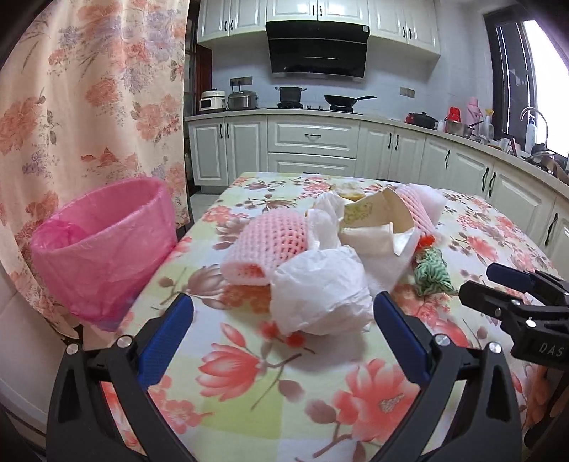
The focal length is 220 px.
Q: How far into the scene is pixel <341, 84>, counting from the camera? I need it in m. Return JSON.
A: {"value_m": 1.753}
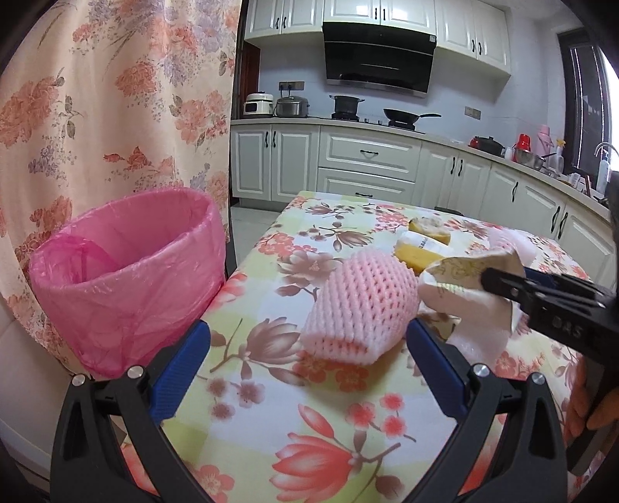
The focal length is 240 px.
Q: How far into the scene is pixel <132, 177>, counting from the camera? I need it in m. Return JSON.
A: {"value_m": 0.332}
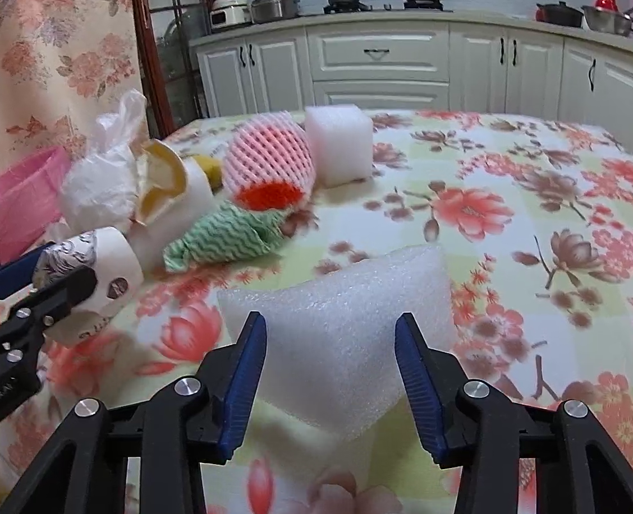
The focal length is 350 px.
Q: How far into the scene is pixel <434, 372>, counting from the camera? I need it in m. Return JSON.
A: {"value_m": 0.081}
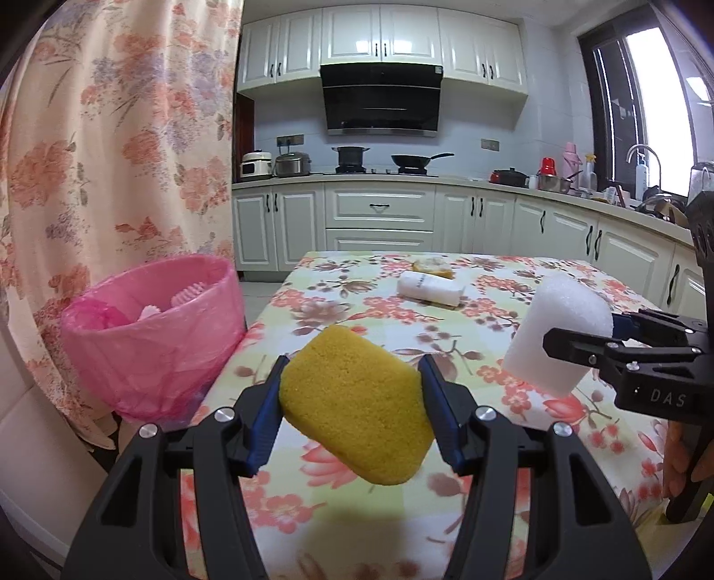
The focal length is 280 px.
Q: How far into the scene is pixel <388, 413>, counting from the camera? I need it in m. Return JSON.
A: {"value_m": 0.094}
